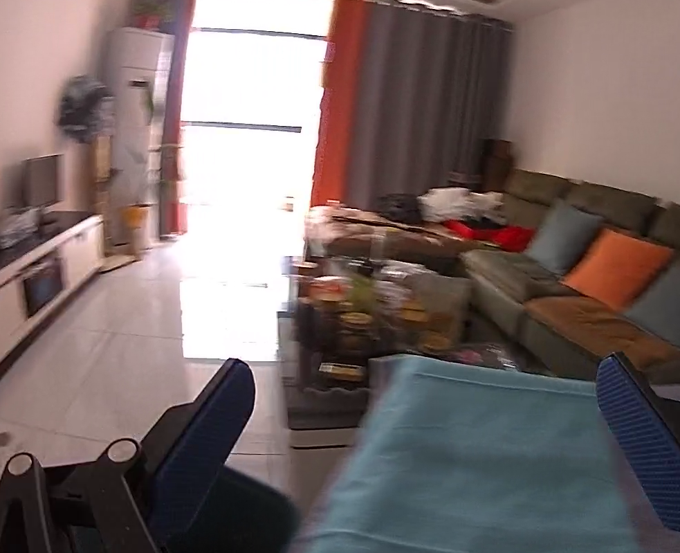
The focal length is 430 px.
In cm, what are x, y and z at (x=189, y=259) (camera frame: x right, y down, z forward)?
(-119.9, -11.5, 323.1)

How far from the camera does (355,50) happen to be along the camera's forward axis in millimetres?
3407

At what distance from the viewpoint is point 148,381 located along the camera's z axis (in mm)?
1672

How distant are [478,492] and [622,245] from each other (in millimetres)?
1931

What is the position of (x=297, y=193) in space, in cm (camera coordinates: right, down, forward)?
(-41.3, -76.5, 392.6)

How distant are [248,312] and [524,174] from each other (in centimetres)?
226.6

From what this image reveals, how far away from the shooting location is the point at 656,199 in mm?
1826

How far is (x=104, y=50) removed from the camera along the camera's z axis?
2723mm

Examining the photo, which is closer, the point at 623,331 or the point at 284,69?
the point at 623,331

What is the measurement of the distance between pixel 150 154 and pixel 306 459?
117.67 inches

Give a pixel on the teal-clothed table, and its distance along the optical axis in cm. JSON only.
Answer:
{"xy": [455, 518], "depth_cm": 28.4}

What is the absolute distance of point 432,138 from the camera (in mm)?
3739

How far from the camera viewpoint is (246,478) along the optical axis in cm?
38.8

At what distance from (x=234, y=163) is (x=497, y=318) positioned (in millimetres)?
2843

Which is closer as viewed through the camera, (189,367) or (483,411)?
(483,411)

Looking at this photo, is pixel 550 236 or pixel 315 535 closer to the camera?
pixel 315 535

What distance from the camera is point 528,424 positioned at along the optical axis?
0.395 meters

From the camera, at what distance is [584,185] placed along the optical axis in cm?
234.1
